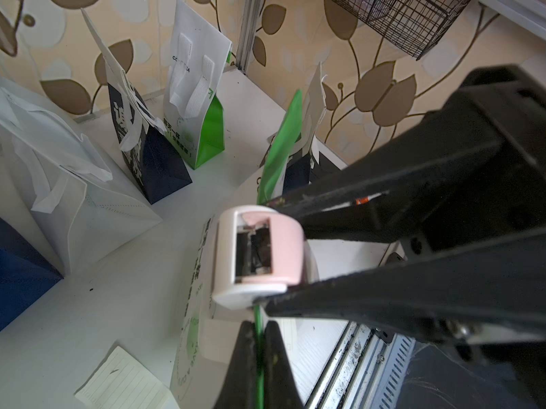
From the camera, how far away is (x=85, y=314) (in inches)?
13.22

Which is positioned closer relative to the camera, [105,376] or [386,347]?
[105,376]

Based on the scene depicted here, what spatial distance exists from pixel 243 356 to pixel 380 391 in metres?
0.48

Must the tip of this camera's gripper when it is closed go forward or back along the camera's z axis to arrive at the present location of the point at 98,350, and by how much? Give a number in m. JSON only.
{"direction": "forward", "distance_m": 0.226}

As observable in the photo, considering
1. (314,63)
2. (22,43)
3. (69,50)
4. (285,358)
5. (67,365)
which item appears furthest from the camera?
(314,63)

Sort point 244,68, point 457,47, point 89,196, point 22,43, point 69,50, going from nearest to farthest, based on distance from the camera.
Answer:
point 89,196
point 22,43
point 69,50
point 457,47
point 244,68

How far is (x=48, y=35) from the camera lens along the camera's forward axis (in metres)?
0.39

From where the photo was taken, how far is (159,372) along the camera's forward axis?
33.2cm

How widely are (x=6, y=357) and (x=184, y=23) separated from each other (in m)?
0.53

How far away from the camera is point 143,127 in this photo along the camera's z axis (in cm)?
32.4

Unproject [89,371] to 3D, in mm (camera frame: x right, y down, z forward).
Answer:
(-260, 221, 308)

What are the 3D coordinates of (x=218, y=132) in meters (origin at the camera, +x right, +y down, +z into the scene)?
(-0.123, -0.152, 0.505)

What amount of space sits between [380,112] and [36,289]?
807 mm

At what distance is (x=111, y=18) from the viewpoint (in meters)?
0.45

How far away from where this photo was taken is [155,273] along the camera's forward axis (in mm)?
393

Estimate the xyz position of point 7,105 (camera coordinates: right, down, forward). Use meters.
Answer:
(-0.298, -0.105, 0.238)

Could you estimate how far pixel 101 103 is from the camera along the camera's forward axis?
1.760ft

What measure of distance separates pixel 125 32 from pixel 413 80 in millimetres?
671

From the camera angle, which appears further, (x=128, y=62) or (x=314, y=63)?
(x=314, y=63)

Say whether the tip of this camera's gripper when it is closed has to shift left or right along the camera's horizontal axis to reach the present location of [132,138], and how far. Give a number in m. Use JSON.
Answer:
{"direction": "left", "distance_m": 0.220}

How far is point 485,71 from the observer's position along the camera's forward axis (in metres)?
0.09

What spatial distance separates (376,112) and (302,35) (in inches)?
11.77

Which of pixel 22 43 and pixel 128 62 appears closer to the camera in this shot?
pixel 22 43

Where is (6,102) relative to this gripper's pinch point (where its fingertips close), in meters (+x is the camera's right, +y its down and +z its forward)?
(-0.294, -0.158, 0.144)

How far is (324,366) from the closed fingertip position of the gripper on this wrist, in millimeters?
396

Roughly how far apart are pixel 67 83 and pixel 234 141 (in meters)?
0.37

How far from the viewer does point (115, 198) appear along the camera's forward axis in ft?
1.00
